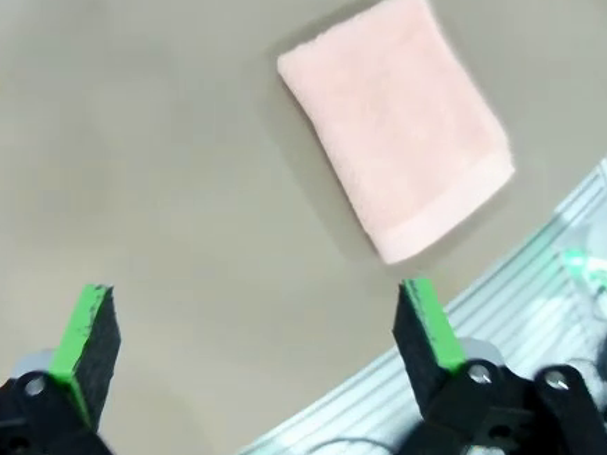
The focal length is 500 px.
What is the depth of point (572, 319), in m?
0.79
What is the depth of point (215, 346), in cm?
51.8
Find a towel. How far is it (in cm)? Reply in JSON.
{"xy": [416, 144], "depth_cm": 52.7}
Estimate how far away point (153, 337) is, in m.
0.51
